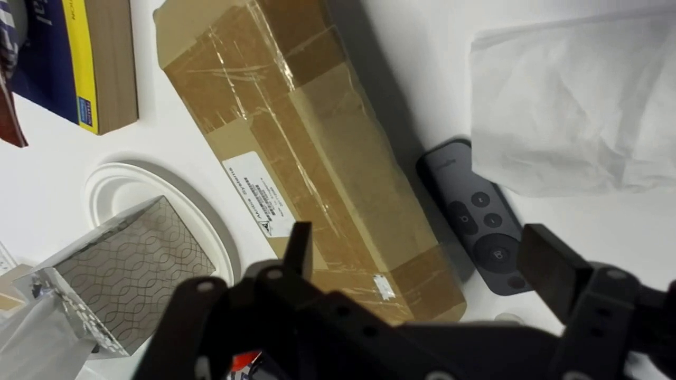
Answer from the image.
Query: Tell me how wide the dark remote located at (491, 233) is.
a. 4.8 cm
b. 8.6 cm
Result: a
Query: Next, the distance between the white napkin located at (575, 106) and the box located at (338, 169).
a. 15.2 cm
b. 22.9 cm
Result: a
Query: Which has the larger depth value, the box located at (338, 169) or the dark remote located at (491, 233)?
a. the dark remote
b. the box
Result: a
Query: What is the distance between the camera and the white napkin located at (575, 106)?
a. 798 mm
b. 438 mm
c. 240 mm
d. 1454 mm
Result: c
